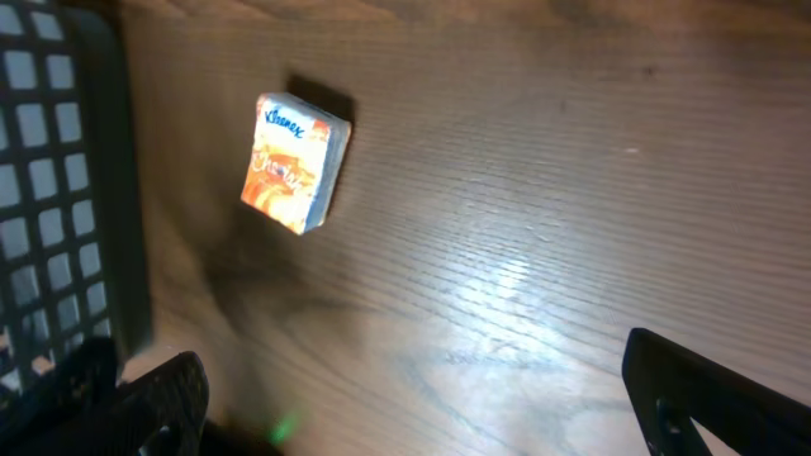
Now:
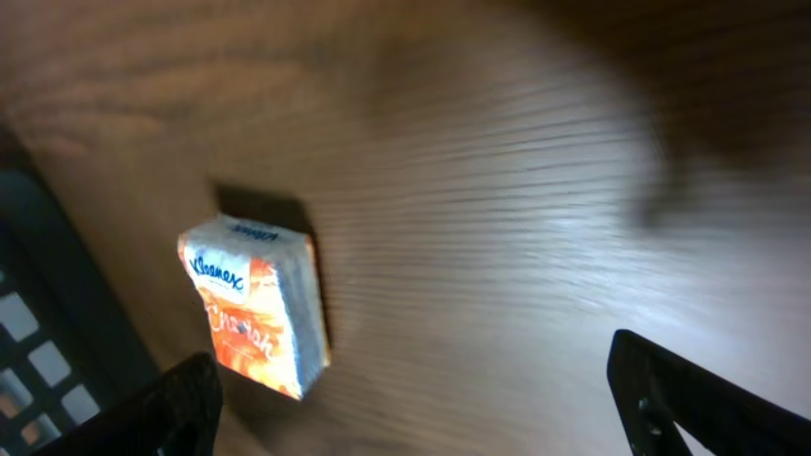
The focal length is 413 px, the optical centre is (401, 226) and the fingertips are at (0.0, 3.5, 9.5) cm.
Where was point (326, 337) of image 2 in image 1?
[329, 203]
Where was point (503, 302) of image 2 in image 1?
[463, 195]
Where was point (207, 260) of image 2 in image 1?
[281, 113]
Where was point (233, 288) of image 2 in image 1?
[294, 136]
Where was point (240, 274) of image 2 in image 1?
[304, 127]
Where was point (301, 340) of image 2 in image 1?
[321, 190]
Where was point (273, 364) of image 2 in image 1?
[295, 201]
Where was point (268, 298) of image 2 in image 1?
[317, 149]
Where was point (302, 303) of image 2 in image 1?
[331, 165]
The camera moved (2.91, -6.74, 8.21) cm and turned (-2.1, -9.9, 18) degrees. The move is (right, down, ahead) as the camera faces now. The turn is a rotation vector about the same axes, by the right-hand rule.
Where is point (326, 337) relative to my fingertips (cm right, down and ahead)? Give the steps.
Same point in image 1: (329, 203)
Lens distortion: small
With the camera's turn undone = (329, 203) rotated by (2.1, 9.9, -18) degrees = (394, 201)
Shift in y = 201 - 337 = -136 px
Pixels from centre = 201 - 226 = -25 px
Depth = (focal length * move down - pixels from centre * move ahead) / shift = (413 * (-6.74) - (-25) * 8.21) / (-136) = (-2783.62 - (-205.25)) / (-136) = -2578.37 / (-136) = 19.0 cm
Right of the camera = (x - centre x) * depth / focal length = (326 - 401) * 19.0 / 413 = -3.5 cm
Down from the camera = (y - centre y) * depth / focal length = (337 - 226) * 19.0 / 413 = 5.1 cm
Offset = (right, down, depth) - fingertips = (-3.5, 5.1, 19.0) - (0.0, 3.5, 9.5) = (-3.5, 1.6, 9.5) cm
Between the fingers? no
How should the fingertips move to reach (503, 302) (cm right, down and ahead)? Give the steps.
Same point in image 1: (463, 195)
Lens distortion: small
With the camera's turn undone = (463, 195) rotated by (2.1, 9.9, -18) degrees = (522, 148)
Shift in y = 148 - 302 = -154 px
Pixels from centre = 148 - 226 = -78 px
Depth = (focal length * move down - pixels from centre * move ahead) / shift = (413 * (-6.74) - (-78) * 8.21) / (-154) = (-2783.62 - (-640.38)) / (-154) = -2143.24 / (-154) = 13.9 cm
Right of the camera = (x - centre x) * depth / focal length = (503 - 401) * 13.9 / 413 = 3.4 cm
Down from the camera = (y - centre y) * depth / focal length = (302 - 226) * 13.9 / 413 = 2.6 cm
Offset = (right, down, depth) - fingertips = (3.4, 2.6, 13.9) - (0.0, 3.5, 9.5) = (3.4, -0.9, 4.4) cm
Between the fingers? no
